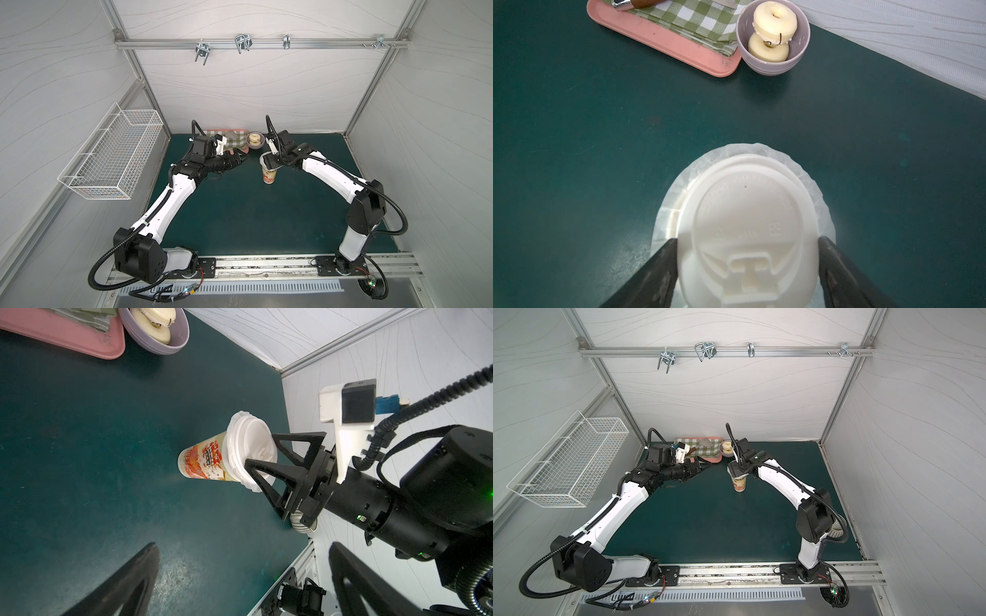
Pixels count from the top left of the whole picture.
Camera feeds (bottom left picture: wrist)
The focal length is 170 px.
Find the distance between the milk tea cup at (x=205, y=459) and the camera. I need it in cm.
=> about 27.2 cm
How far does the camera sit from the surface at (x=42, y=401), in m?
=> about 0.219 m
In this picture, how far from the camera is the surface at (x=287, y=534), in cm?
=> about 61.5 cm
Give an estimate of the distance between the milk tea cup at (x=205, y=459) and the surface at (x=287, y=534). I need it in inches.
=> about 18.8 in
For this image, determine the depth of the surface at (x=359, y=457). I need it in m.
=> about 0.162 m
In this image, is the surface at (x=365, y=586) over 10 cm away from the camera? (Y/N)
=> N
